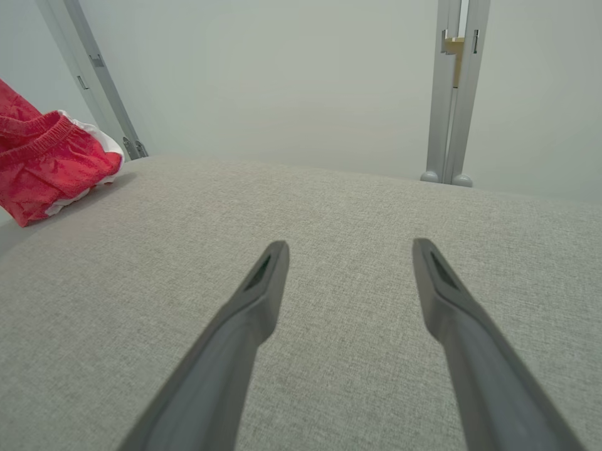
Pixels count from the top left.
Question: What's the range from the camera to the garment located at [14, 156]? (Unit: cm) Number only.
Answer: 38.5

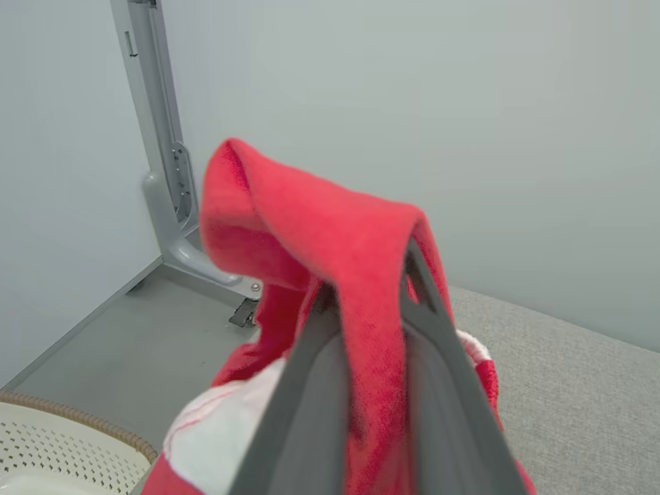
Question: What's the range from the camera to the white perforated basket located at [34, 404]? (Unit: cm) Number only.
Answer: 52.3

